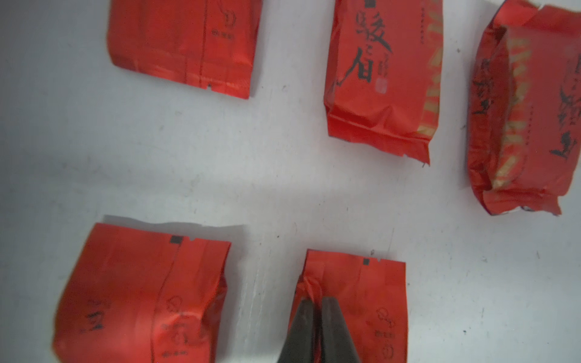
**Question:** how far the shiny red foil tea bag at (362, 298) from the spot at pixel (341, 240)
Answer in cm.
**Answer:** 2.6 cm.

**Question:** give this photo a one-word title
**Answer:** packets

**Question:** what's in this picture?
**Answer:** five small red packets, some with dark asian-style characters on them, are spread out on a pale surface, with a dark gripper poking in from the bottom edge.

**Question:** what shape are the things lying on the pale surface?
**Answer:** they're roughly rectangular, with flat crimped ends on some of them.

